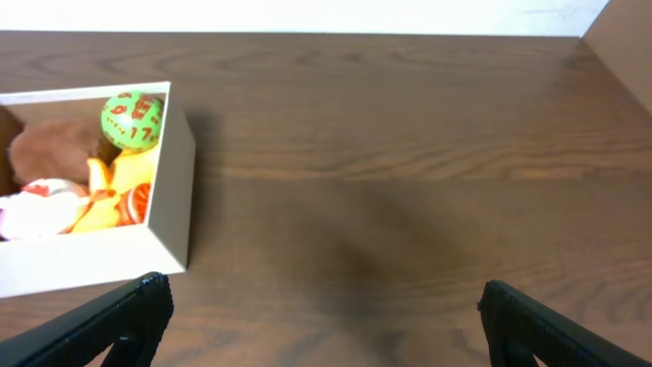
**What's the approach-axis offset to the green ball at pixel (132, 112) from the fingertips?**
Roughly 10.3 inches.

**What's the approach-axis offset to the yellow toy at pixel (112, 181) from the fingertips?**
Roughly 9.0 inches.

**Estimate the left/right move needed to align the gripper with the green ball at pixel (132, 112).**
7.7 inches to the left.

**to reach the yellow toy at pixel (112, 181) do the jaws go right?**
No.

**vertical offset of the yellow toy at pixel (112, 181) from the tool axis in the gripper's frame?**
2.6 inches down.

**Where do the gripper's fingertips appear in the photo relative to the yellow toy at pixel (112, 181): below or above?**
Below.

